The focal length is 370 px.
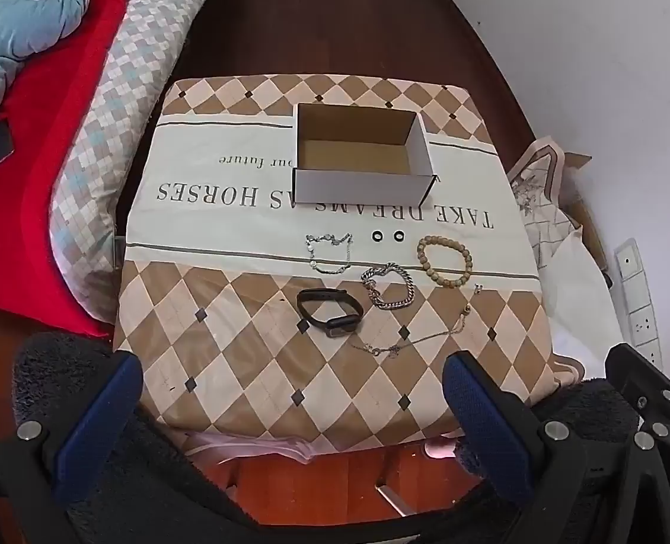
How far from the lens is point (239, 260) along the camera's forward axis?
43.5cm

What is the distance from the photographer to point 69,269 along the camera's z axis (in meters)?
0.437

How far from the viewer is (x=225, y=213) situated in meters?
0.459

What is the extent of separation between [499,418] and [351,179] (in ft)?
1.261

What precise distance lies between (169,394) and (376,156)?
42.8 centimetres

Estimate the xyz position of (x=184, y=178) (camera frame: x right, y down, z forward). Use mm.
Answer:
(-213, -133, 473)

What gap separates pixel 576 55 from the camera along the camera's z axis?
0.818 meters

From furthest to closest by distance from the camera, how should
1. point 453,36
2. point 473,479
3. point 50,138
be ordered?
point 453,36 → point 473,479 → point 50,138

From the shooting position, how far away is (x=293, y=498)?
2.311 feet

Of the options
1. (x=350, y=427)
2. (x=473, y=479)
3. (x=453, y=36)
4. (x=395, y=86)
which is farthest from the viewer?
(x=453, y=36)

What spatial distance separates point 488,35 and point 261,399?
1744mm

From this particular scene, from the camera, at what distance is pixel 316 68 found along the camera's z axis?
1.258m

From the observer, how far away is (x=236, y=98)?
0.547 metres

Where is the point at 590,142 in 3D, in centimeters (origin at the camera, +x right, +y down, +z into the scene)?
(79.3, -36.7, 85.6)

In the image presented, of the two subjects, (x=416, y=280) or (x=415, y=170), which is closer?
(x=416, y=280)

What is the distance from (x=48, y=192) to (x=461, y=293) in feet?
1.935

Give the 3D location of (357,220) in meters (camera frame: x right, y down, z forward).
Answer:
(0.030, -0.068, 0.479)

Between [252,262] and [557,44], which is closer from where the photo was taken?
[252,262]

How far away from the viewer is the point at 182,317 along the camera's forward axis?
39.7 centimetres

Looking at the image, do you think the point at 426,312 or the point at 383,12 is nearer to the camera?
the point at 426,312

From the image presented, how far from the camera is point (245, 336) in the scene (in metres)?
0.401

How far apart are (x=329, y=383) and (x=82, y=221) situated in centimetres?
40.5

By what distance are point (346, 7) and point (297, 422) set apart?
1.896m
